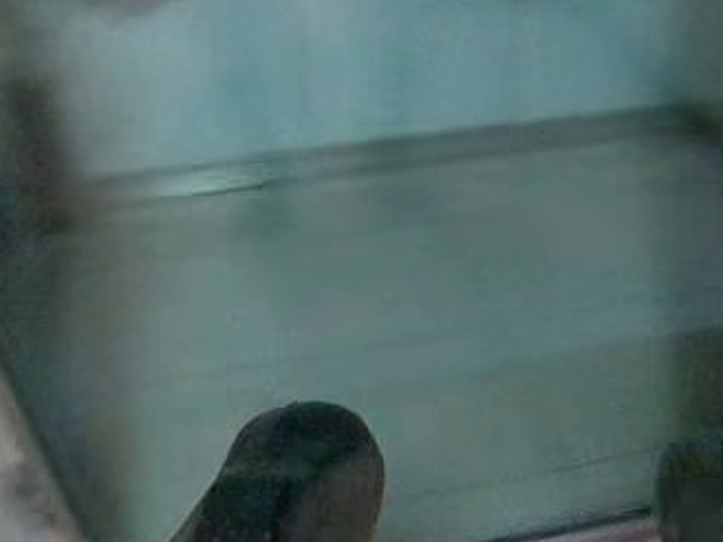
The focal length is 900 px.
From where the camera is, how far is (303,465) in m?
0.078

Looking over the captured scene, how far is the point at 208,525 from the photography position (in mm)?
71

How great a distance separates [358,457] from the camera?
0.296 ft

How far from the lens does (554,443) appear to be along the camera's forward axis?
89.2 centimetres

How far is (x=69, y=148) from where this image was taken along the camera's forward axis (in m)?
0.832

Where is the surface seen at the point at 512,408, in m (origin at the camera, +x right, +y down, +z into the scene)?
(0.147, 0.134, 0.853)

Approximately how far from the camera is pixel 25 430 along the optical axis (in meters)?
0.569

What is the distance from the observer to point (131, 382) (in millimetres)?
843

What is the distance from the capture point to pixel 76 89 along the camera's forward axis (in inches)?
32.12

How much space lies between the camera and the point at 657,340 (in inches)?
32.64
